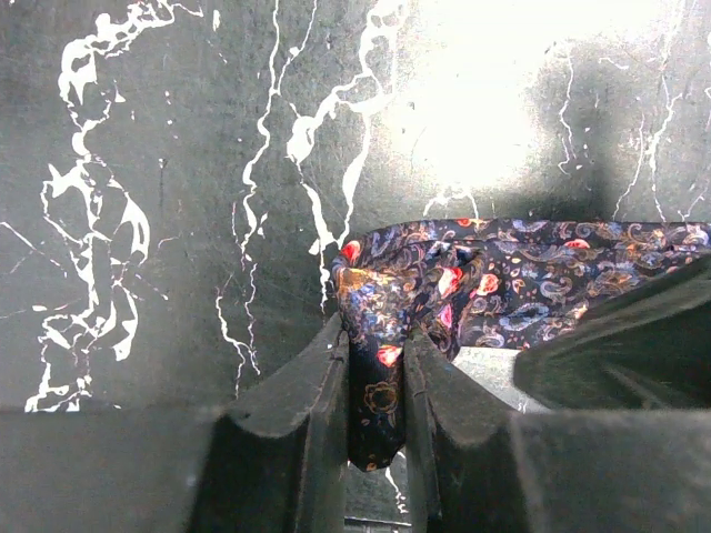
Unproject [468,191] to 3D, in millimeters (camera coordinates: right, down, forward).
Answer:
(51, -34, 216)

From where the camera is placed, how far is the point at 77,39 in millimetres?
221

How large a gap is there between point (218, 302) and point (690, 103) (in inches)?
9.18

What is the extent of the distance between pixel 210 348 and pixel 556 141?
188mm

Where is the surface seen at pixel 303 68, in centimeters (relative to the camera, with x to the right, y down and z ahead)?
(-2.3, -8.8, 21.5)

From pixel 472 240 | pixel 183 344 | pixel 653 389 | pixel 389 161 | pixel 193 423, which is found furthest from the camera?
pixel 183 344

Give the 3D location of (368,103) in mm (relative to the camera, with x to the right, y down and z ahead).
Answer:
(6, -72, 214)

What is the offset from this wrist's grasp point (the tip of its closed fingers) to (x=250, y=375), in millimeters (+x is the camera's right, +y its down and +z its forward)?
(-57, 34, 88)

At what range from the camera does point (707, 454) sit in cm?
3.0

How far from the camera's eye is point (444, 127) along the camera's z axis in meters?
0.213

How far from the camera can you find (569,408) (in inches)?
5.66

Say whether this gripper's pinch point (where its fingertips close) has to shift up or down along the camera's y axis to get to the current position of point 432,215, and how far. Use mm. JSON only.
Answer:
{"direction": "up", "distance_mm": 42}

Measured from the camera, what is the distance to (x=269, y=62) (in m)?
0.216

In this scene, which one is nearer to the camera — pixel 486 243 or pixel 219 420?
pixel 219 420

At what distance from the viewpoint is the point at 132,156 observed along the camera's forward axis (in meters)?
0.227

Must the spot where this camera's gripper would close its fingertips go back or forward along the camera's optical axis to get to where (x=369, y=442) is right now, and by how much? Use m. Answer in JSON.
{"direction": "back", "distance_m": 0.026}

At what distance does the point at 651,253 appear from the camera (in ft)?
0.673

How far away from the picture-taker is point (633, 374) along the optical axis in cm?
12.7

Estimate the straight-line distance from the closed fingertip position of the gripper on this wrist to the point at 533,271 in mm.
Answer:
93

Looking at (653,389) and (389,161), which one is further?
(389,161)

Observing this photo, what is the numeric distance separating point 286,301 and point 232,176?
0.207 feet

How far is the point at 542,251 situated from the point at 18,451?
20.4cm

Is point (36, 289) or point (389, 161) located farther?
point (36, 289)

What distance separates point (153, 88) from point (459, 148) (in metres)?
0.140

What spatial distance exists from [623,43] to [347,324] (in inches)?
7.05

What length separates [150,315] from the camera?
237mm

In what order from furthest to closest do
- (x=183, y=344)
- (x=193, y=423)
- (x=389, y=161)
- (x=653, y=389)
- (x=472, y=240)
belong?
(x=183, y=344), (x=389, y=161), (x=472, y=240), (x=653, y=389), (x=193, y=423)
